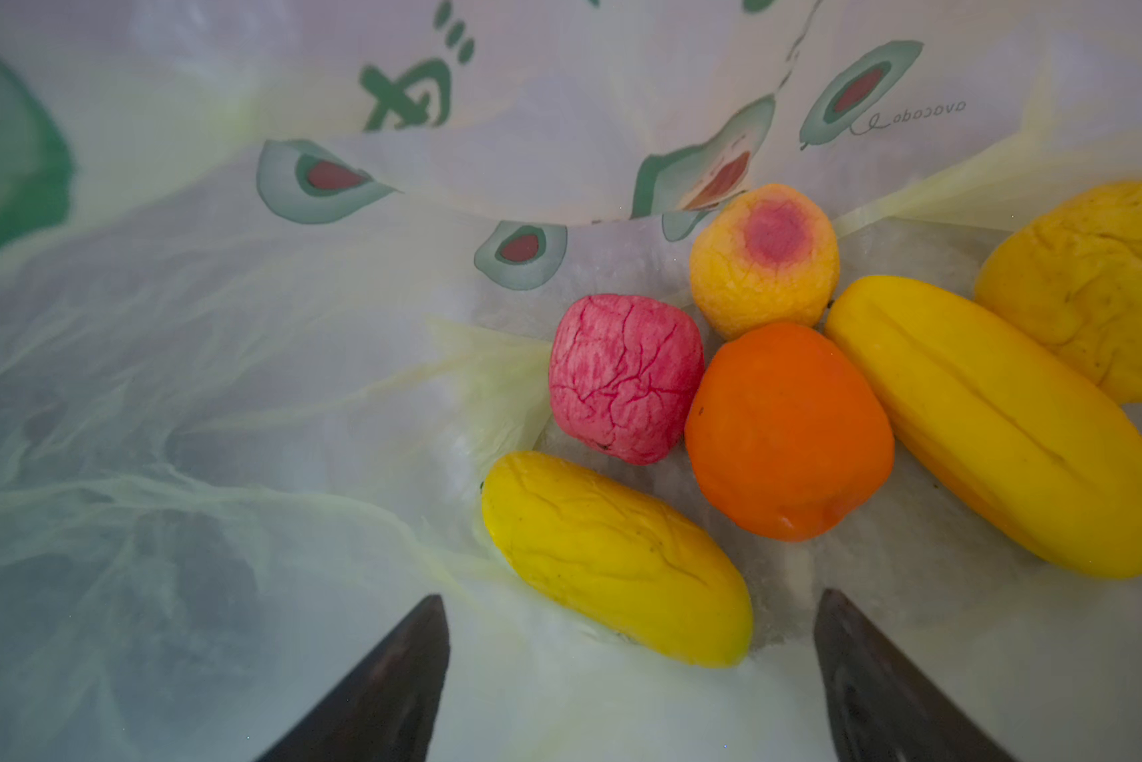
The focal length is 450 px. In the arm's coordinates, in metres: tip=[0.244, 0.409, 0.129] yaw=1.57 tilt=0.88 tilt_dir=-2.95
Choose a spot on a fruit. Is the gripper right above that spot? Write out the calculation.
Fruit: pixel (788, 428)
Where the gripper would land: (670, 593)
Offset right in the picture: about 0.044 m
Offset up in the picture: about 0.047 m
Picture right, in the arm's axes = (cos(yaw), sin(yaw)) = (cos(1.57), sin(1.57)) = (0.001, 1.000)
Picture up, in the arm's axes = (-sin(yaw), cos(yaw)) = (-1.000, 0.001)
Move = offset right * picture right + offset up * picture up = 0.044 * (0.001, 1.000) + 0.047 * (-1.000, 0.001) = (-0.047, 0.044) m
Goal = tip + move = (0.244, 0.409) + (-0.047, 0.044) = (0.197, 0.453) m
Distance to move = sqrt((-0.047)^2 + 0.044^2) = 0.064 m
Lined up (within 0.02 m)? 0.064 >= 0.02, so no
